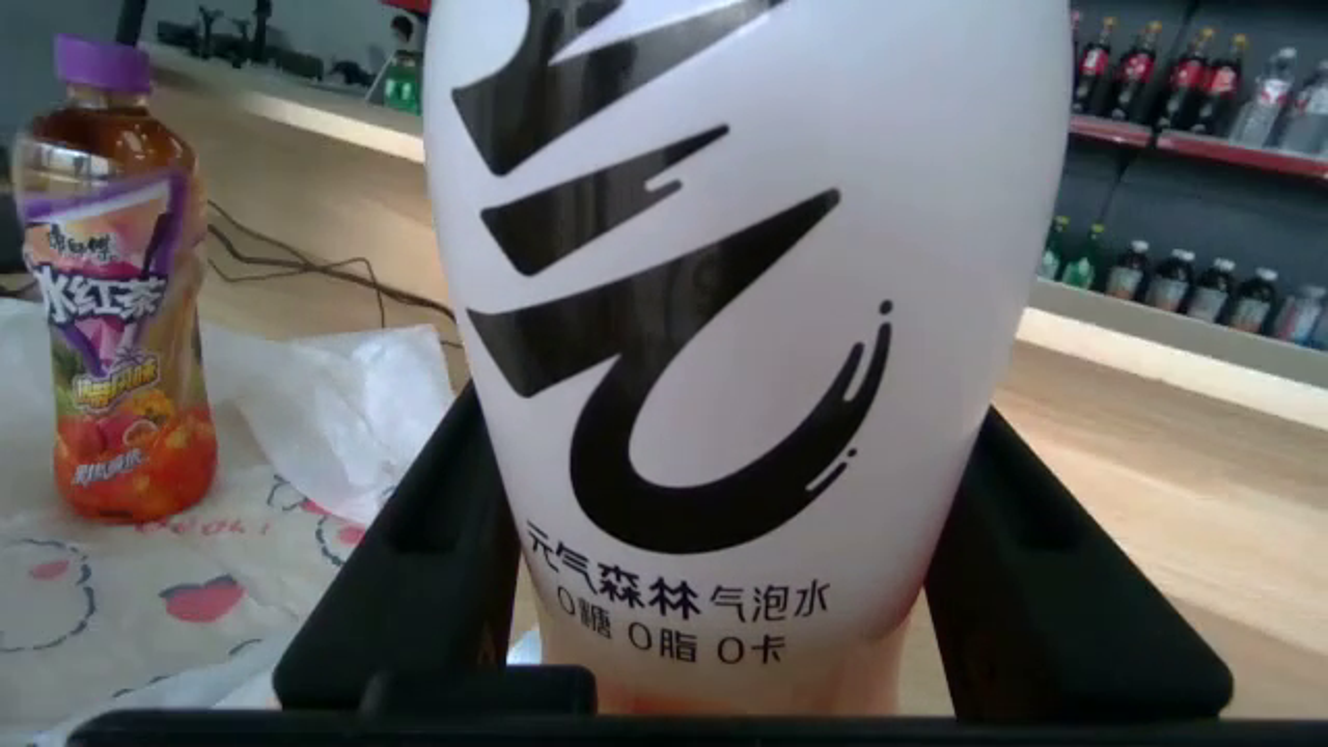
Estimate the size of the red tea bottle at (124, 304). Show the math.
True size ~ 21.6 cm
Endpoints: (87, 43), (155, 519)
Apparent size = sqrt((155 - 87)**2 + (519 - 43)**2) = 481 px
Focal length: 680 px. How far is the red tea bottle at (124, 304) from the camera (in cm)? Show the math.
Distance from the camera = focal length * true size / apparent size = 680 * 21.6 / 481 = 30.5 cm
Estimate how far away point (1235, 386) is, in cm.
29.9
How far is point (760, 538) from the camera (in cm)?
7.2
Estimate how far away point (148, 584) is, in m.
0.302
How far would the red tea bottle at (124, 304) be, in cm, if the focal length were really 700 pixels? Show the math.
Distance from the camera = focal length * true size / apparent size = 700 * 21.6 / 481 = 31.4 cm
